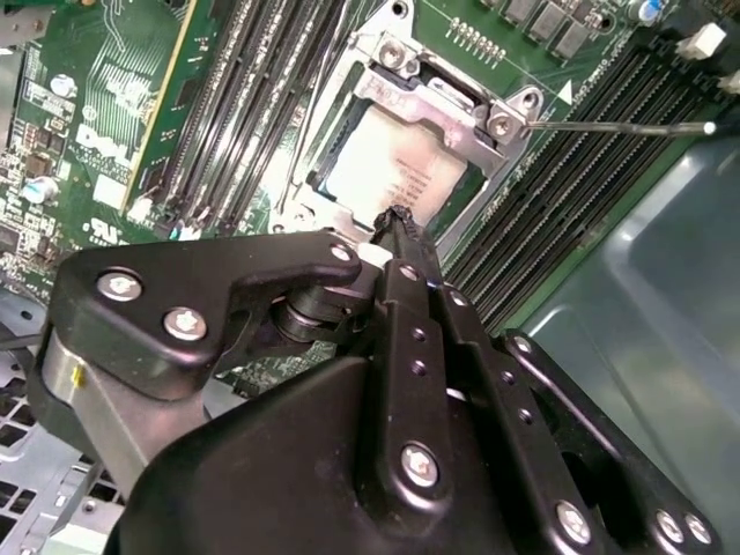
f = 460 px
<question>Is the cpu seen at [393, 163] in excess of 10 in from the lens?</question>
<answer>nope</answer>
<question>In this picture, how far from the camera is the motherboard socket seen at [431, 96]?</question>
<answer>roughly 6.0 in</answer>
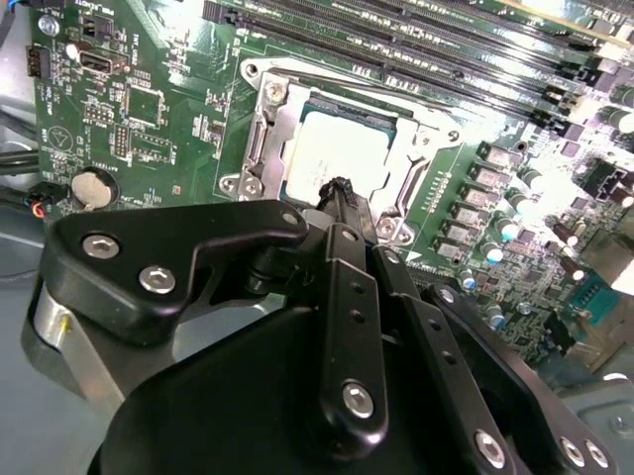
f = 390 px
<question>Is the motherboard socket seen at [259, 129] in excess of 17 in from the lens?</question>
<answer>nope</answer>
<question>In this picture, how far from the camera is the cpu seen at [332, 159]?</question>
<answer>roughly 7.1 in</answer>
